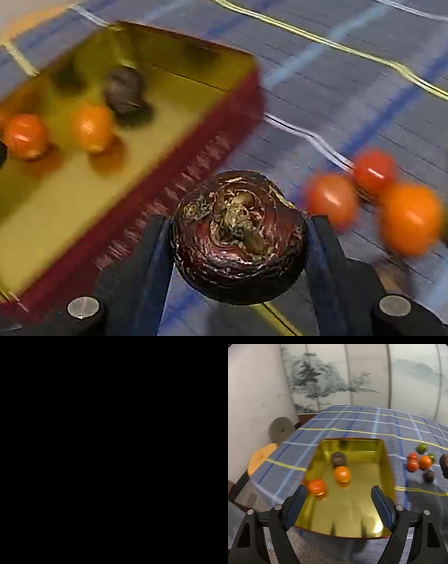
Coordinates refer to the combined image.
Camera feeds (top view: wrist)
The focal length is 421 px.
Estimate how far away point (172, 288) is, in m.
0.22
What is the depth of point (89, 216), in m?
0.27
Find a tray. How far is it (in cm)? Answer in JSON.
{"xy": [23, 237], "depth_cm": 26.5}
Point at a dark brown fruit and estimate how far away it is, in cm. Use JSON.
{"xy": [239, 244], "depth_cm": 10.4}
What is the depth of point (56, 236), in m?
0.26
